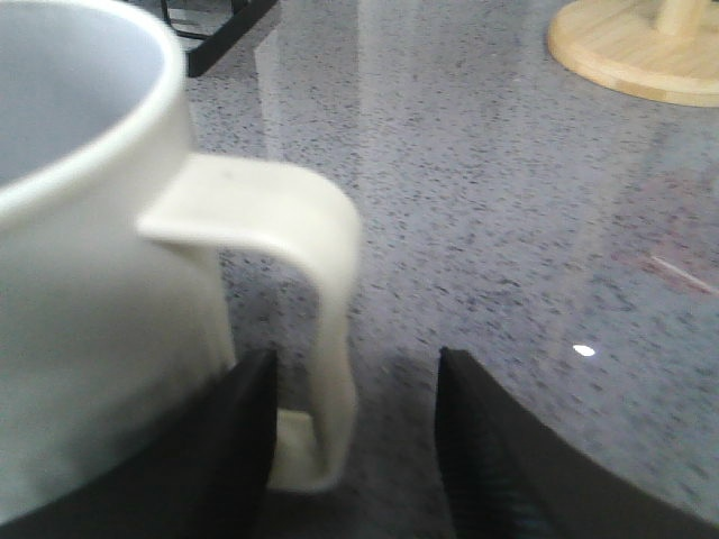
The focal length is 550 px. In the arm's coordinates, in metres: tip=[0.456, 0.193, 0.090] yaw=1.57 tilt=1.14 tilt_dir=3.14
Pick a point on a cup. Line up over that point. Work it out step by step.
Cup: pixel (118, 216)
Going straight down, the gripper lands at: (369, 408)
Gap right in the picture ≈ -0.033 m
Gap up in the picture ≈ -0.002 m
Picture right, in the arm's axes = (cos(yaw), sin(yaw)) = (cos(1.57), sin(1.57)) = (0.001, 1.000)
Picture up, in the arm's axes = (-sin(yaw), cos(yaw)) = (-1.000, 0.001)
Move = gap right × picture right + gap up × picture up = -0.033 × (0.001, 1.000) + (-0.002) × (-1.000, 0.001) = (0.002, -0.033) m
Target = tip + move = (0.456, 0.193) + (0.002, -0.033) = (0.458, 0.160) m
Length of the move = √(0.002² + (-0.033)²) = 0.033 m
Lined up already (within 0.02 m)? 0.033 ≥ 0.02, so no
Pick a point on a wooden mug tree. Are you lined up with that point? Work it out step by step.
Wooden mug tree: pixel (653, 49)
Going straight down, the gripper lands at: (369, 408)
Gap right in the picture ≈ 0.154 m
Gap up in the picture ≈ 0.222 m
Picture right, in the arm's axes = (cos(yaw), sin(yaw)) = (cos(1.57), sin(1.57)) = (0.001, 1.000)
Picture up, in the arm's axes = (-sin(yaw), cos(yaw)) = (-1.000, 0.001)
Move = gap right × picture right + gap up × picture up = 0.154 × (0.001, 1.000) + 0.222 × (-1.000, 0.001) = (-0.222, 0.154) m
Target = tip + move = (0.456, 0.193) + (-0.222, 0.154) = (0.234, 0.347) m
Length of the move = √((-0.222)² + 0.154²) = 0.270 m
Lined up (within 0.02 m)? 0.270 ≥ 0.02, so no
